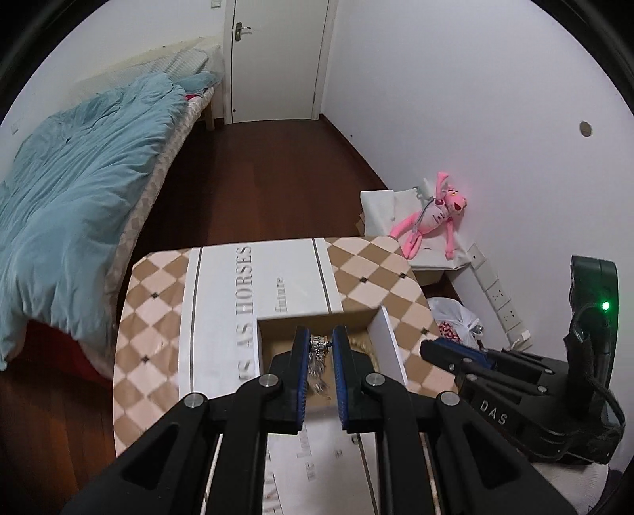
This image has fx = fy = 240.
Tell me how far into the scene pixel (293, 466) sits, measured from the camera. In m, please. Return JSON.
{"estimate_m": 0.245}

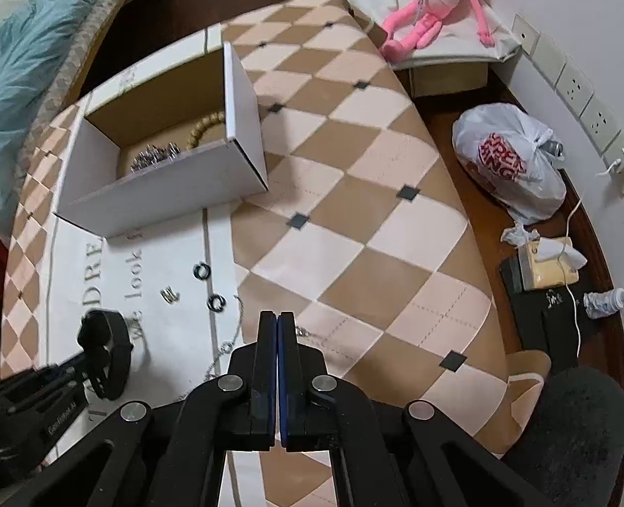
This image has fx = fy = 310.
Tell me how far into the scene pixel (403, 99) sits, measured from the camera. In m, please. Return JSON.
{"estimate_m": 0.246}

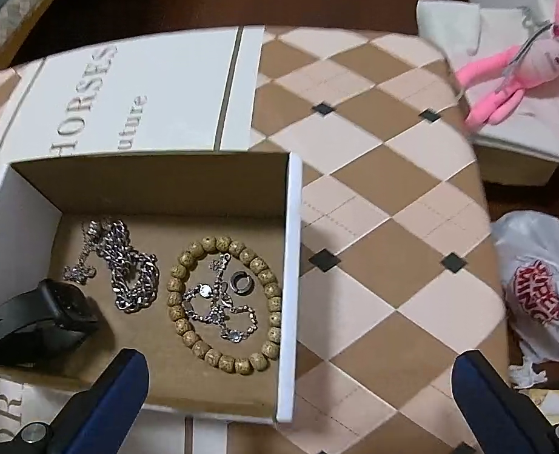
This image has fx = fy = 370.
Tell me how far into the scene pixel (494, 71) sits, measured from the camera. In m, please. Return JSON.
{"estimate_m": 0.617}

